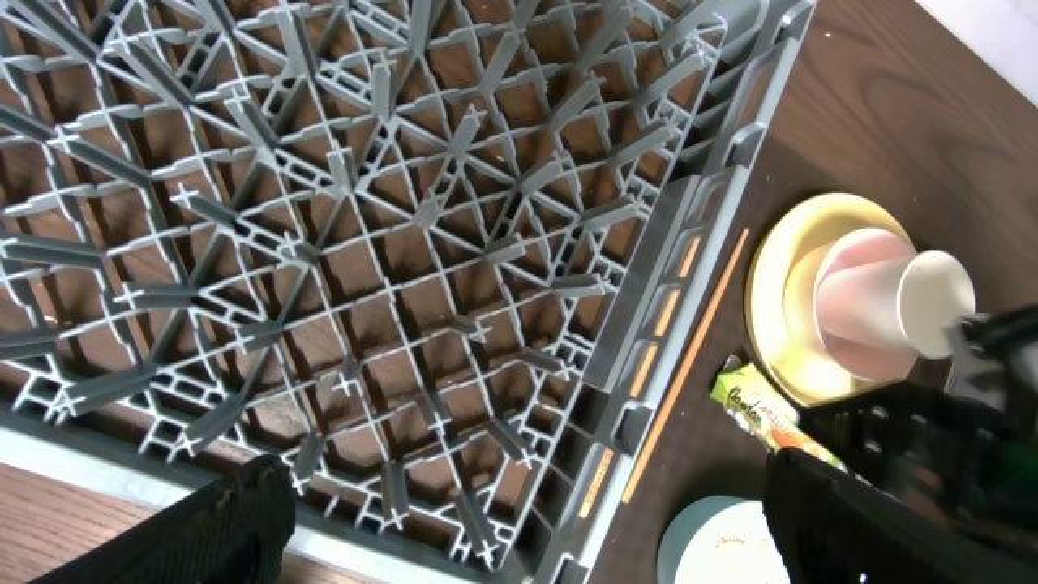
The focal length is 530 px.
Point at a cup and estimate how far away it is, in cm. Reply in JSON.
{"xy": [892, 300], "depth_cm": 36.5}
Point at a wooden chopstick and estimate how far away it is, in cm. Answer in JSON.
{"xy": [737, 252], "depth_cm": 43.0}
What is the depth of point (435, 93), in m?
0.36
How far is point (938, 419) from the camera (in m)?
0.29
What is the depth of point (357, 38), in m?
0.35
